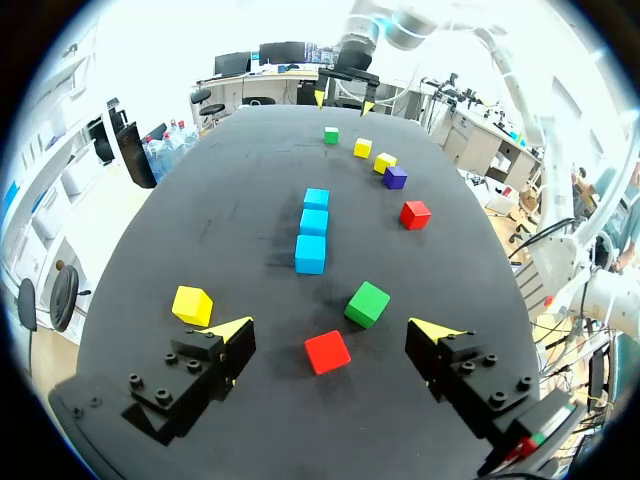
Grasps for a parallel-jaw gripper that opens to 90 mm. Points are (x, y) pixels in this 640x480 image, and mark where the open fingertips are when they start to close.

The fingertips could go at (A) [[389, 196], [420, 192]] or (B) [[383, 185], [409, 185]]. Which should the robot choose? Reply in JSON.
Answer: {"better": "B", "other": "misses"}

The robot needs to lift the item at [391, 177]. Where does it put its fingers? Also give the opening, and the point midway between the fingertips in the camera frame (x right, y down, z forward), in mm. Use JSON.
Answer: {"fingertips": [[376, 180], [409, 183]], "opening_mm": 66, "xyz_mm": [113, -113, 352]}

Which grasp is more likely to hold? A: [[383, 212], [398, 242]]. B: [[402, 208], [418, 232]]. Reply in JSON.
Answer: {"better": "B", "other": "misses"}

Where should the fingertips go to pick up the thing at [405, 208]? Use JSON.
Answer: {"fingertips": [[400, 208], [415, 232]]}

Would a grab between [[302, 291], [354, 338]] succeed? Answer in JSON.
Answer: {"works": false, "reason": "slips"}

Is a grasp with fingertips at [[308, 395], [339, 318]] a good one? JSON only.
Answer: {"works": true}

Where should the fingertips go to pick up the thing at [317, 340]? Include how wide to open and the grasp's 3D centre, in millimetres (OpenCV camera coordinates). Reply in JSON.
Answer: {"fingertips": [[297, 365], [351, 345]], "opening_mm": 53, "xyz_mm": [-4, 100, 171]}

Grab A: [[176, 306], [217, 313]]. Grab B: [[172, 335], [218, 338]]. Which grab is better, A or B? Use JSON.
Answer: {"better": "A", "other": "misses"}

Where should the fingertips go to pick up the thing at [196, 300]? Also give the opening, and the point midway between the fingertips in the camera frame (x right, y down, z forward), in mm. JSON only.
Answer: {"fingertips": [[193, 340], [201, 282]], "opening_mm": 67, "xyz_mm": [-138, 68, 179]}

